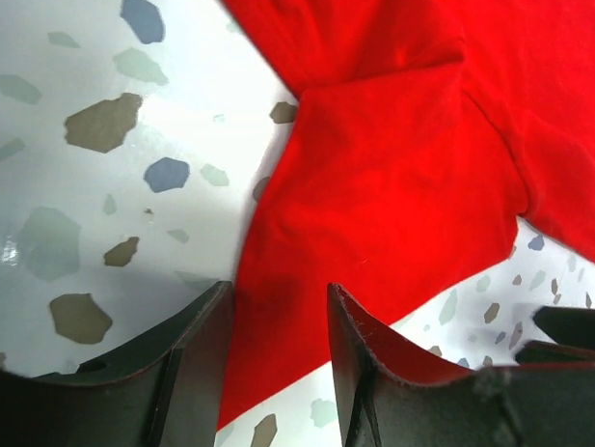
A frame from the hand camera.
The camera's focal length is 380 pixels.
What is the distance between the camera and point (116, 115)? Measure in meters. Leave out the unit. 0.124
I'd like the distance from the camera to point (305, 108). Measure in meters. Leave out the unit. 0.144
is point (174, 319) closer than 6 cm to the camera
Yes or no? No
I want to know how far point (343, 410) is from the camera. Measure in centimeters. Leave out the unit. 9.7
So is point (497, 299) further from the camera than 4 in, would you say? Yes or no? Yes
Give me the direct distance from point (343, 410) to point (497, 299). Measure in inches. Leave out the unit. 7.5
